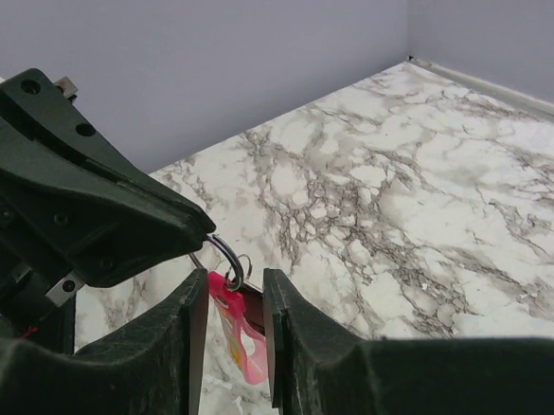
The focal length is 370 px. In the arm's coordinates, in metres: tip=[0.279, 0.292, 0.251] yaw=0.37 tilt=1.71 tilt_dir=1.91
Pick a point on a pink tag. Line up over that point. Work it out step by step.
Pink tag: at (228, 302)
Going straight down, the gripper lands at: (248, 304)
Offset right in the image ≈ -0.009 m
Offset up in the image ≈ 0.004 m
Image right, in the arm's axes = (cos(yaw), sin(yaw)) = (cos(0.37), sin(0.37)) = (0.932, 0.362)
Image up, in the arm's axes = (-sin(yaw), cos(yaw)) = (-0.362, 0.932)
Move = offset right × image right + offset up × image up = -0.009 × (0.932, 0.362) + 0.004 × (-0.362, 0.932) = (-0.010, 0.000) m
Goal = tip + move = (0.279, 0.292) + (-0.010, 0.000) = (0.269, 0.292) m
Length of the move = √((-0.010)² + 0.000²) = 0.010 m
Lined up before moving (within 0.02 m)? 0.010 < 0.02, so yes
